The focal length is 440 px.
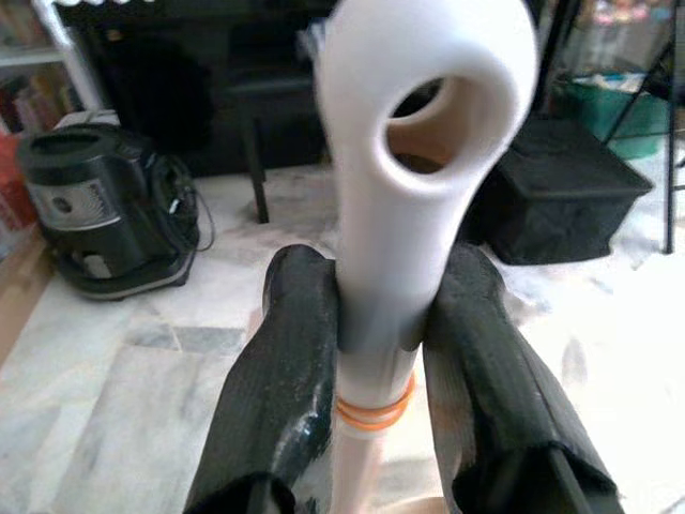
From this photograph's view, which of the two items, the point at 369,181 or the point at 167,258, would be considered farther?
the point at 167,258

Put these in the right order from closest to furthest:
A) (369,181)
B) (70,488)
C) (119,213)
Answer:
(369,181) → (70,488) → (119,213)

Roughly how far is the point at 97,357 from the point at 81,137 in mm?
503

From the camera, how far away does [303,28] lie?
1145 millimetres

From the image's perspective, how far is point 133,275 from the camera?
43.15 inches

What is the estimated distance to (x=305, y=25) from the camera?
1.135 m

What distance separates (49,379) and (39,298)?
0.924ft

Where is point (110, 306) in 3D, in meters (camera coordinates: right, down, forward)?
(-0.611, 0.130, 1.122)

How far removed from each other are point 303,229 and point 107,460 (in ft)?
2.518

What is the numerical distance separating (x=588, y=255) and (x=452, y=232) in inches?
50.45

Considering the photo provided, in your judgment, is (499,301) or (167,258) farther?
(167,258)

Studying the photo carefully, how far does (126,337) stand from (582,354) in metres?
1.063

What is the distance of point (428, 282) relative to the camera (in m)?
0.077

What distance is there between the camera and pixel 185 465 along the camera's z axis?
2.719 ft

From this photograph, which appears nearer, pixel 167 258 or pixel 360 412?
pixel 360 412

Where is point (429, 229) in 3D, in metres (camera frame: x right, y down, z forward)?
(0.013, -0.004, 0.067)

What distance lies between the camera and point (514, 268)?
1185 millimetres

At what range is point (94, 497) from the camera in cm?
79.5

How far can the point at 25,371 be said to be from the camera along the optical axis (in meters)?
0.983

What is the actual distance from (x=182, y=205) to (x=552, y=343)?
97.2 cm

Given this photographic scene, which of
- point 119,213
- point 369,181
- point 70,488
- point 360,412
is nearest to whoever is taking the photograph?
point 369,181

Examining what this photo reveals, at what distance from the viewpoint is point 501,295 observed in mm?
80

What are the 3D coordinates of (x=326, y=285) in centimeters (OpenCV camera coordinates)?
(-0.4, 0.5, 8.3)
